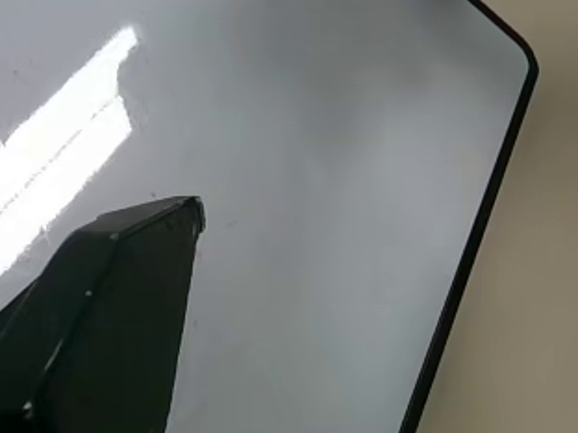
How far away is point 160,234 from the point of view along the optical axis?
0.296 ft

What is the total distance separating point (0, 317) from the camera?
0.073 m

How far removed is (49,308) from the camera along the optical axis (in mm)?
71

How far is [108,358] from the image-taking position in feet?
0.240

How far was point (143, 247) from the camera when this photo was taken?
8.4 centimetres

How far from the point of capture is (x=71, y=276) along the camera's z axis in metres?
0.075

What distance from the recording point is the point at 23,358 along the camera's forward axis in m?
0.066

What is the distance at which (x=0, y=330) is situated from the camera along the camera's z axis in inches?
2.79

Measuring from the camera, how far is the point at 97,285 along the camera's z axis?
0.073m
